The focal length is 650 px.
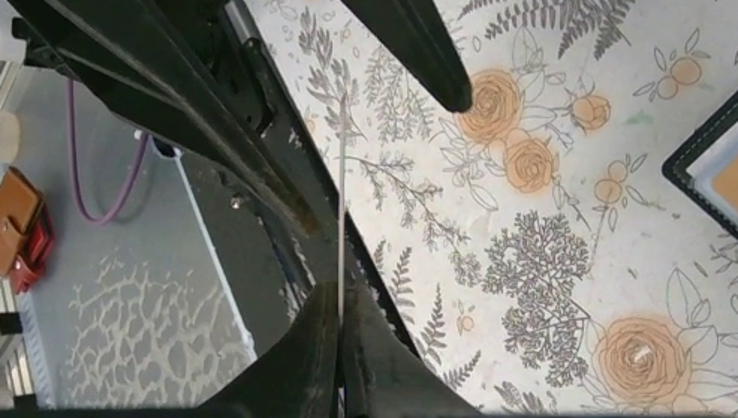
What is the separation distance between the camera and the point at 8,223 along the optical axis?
0.714 meters

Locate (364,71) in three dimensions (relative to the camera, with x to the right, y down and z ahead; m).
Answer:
(-0.003, -0.087, 0.409)

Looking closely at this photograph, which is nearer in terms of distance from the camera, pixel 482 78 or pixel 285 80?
pixel 482 78

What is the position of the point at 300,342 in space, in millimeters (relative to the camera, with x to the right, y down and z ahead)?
(-11, 21, 101)

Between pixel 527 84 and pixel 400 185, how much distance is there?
3.76 inches

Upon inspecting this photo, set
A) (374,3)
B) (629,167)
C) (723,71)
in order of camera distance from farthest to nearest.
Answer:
(629,167) → (723,71) → (374,3)

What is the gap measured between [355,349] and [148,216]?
0.511 m

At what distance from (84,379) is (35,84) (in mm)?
361

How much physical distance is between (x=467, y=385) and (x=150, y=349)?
32.7 centimetres

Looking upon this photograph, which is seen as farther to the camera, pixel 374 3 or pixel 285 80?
pixel 285 80

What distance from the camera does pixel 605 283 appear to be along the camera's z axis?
30.3 cm

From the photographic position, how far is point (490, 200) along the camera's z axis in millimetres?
346

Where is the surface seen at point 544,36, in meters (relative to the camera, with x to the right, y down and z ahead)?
(0.088, -0.087, 0.329)

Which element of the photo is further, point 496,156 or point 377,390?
point 496,156

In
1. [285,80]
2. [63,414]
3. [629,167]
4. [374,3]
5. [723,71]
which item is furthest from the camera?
[285,80]

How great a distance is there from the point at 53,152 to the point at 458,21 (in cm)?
54.3

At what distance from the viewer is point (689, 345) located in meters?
0.278

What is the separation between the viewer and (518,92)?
337 millimetres

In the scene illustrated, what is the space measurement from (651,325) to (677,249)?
0.035 meters

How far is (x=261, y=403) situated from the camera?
0.078 meters

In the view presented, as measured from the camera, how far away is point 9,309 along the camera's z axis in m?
0.792

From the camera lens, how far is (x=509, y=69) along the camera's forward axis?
1.118 ft

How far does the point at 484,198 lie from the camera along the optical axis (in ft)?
1.140
